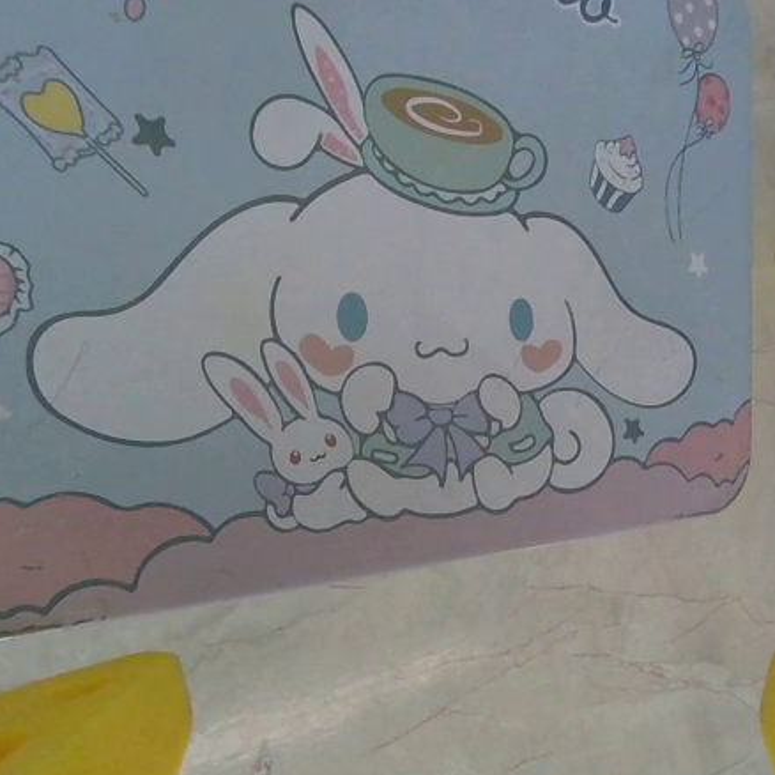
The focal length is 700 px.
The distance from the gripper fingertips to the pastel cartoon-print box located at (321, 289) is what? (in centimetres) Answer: roughly 7 centimetres
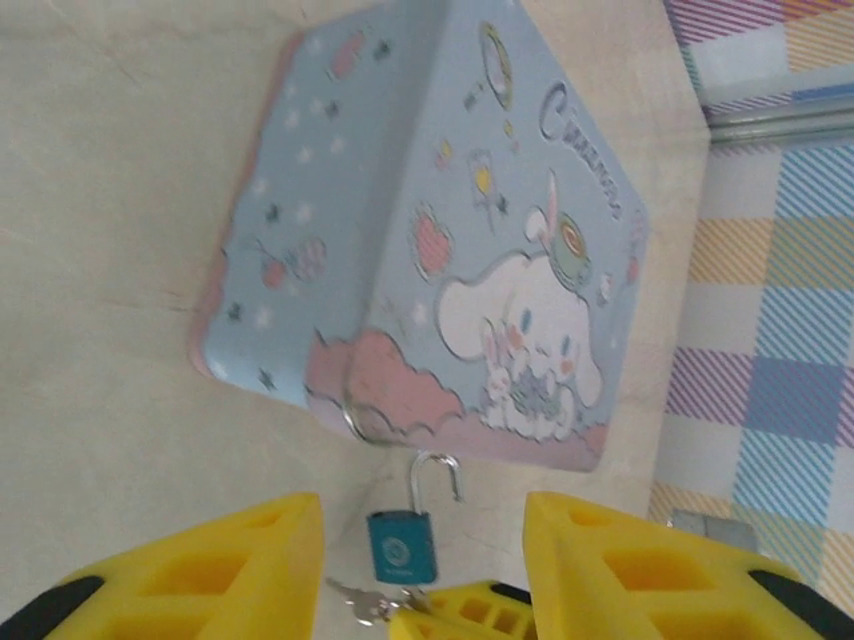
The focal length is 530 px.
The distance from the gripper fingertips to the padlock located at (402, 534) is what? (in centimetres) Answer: roughly 11 centimetres
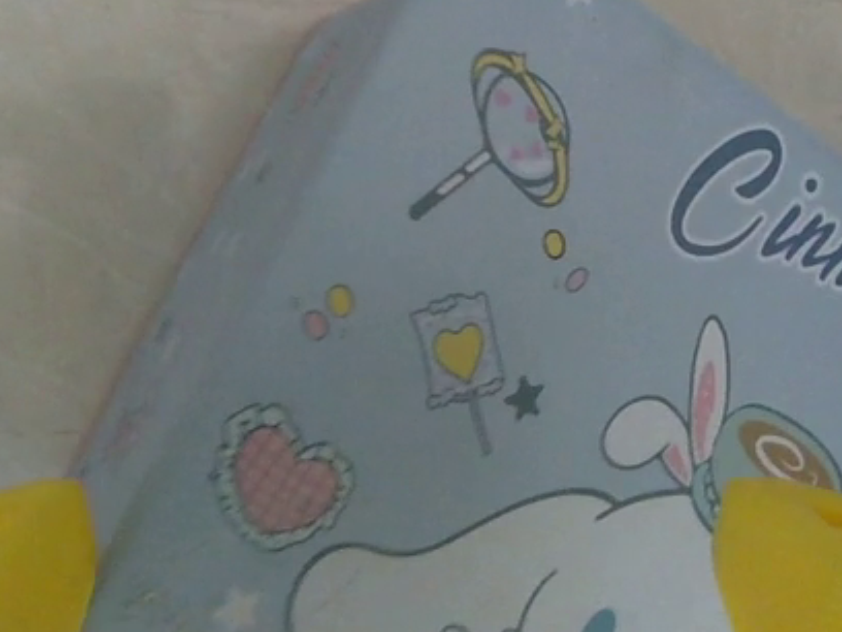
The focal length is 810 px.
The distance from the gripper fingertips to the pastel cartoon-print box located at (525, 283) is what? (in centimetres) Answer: roughly 3 centimetres
